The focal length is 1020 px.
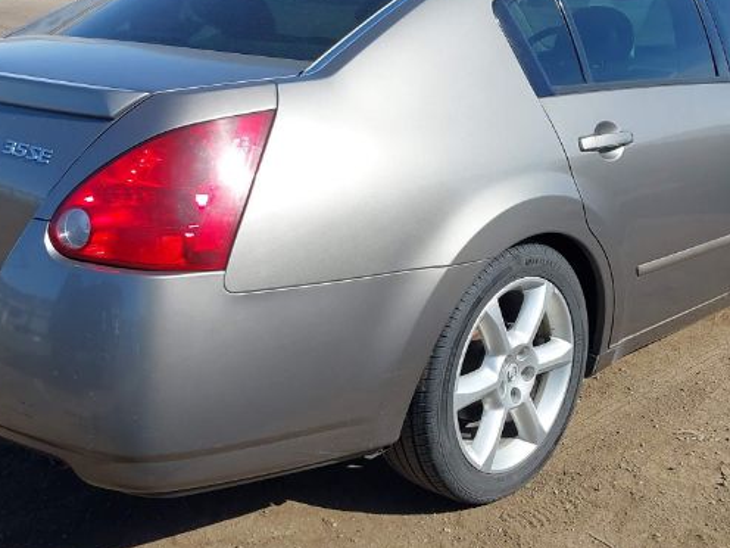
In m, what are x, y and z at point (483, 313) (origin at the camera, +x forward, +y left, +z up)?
(2.75, -0.32, -0.11)

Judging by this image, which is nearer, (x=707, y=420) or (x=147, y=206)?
(x=147, y=206)

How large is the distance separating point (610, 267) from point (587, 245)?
17 centimetres

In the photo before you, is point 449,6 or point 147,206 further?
point 449,6

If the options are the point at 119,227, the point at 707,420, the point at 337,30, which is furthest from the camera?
the point at 707,420

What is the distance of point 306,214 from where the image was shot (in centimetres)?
229

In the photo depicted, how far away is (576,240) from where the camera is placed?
9.67 feet

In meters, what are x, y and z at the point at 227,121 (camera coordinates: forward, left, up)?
(2.24, 0.30, 0.33)

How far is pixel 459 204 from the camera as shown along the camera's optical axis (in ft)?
8.40

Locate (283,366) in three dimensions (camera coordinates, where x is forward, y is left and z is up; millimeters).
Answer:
(2328, 185, -210)

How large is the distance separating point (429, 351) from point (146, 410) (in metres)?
0.74

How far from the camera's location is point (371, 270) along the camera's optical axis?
2398mm

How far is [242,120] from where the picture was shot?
2255mm

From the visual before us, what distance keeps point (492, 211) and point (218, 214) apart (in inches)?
30.5

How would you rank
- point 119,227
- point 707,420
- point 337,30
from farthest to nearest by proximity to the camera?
point 707,420 > point 337,30 > point 119,227

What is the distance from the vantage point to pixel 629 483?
3.09m

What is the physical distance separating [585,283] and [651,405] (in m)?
0.74

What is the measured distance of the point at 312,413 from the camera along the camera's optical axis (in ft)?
7.94

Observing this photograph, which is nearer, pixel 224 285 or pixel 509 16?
pixel 224 285

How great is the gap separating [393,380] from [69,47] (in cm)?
128

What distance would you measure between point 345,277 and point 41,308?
2.19 feet

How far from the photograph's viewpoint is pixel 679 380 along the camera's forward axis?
386 cm

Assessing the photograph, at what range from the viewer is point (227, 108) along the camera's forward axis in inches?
88.4
